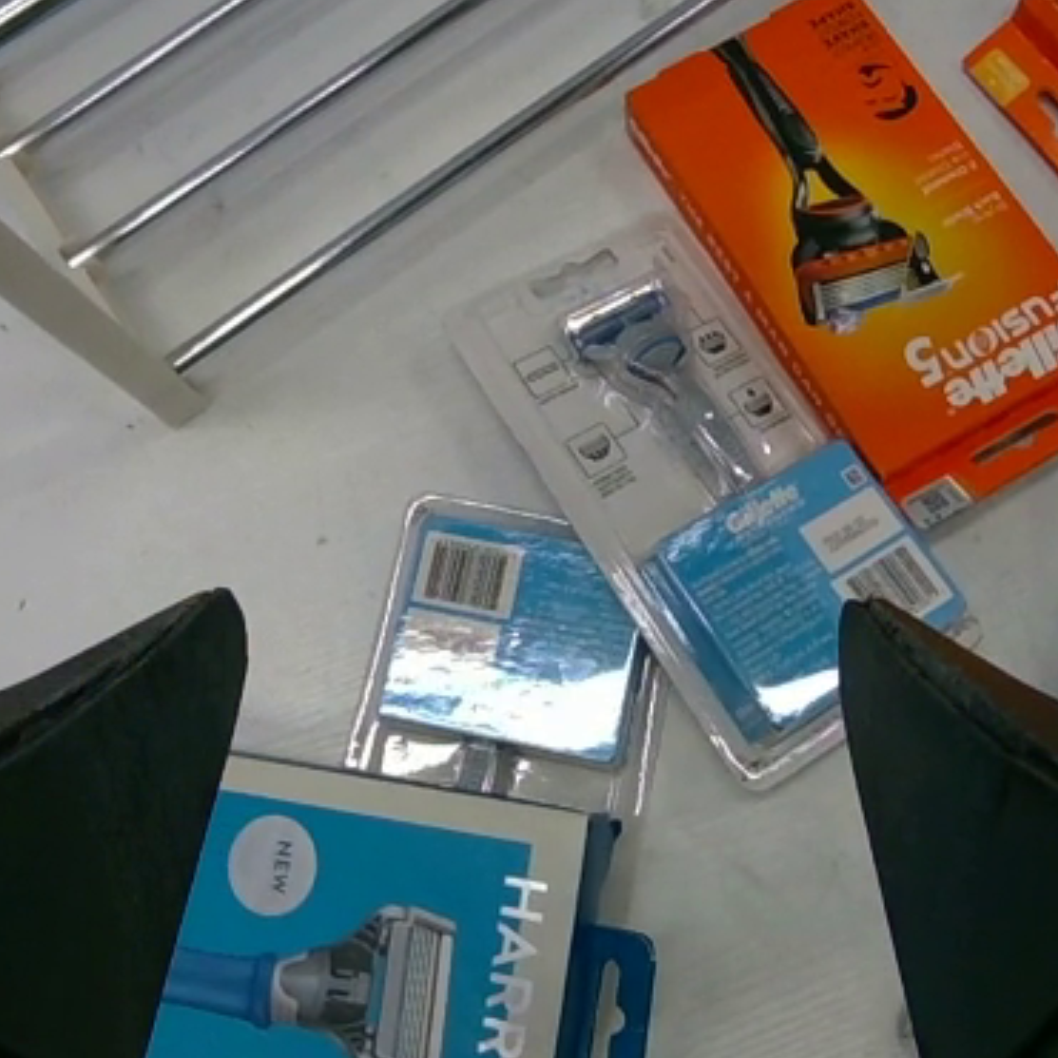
Operator: If you number the objects in this photo along a horizontal line so that the orange pack near (939, 332) gets a larger number than the blister pack near (737, 523), do you start counting from the left or right?
Robot: left
Operator: If the blue boxed pack near (389, 971) tows the orange pack near (939, 332) behind it, which way is the pair heading in the image, right or left?
Robot: left
Operator: To stop the blister pack near (737, 523) from being pushed sideways into the blue boxed pack near (389, 971), which side of the blister pack near (737, 523) should a stopper go on, left or right, as the camera sees it?
Robot: left
